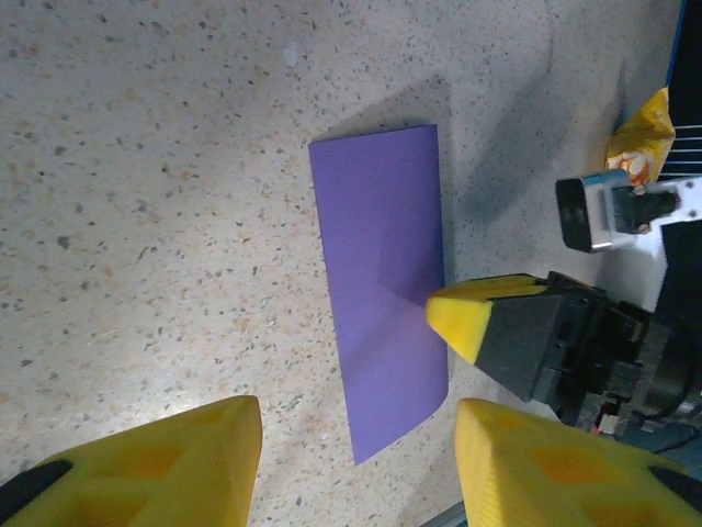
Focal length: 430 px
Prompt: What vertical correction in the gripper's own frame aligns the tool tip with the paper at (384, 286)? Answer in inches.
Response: 2.1 in down

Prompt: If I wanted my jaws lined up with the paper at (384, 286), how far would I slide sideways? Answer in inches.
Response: 0.6 in right

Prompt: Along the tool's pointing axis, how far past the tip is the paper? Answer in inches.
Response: around 5.9 in

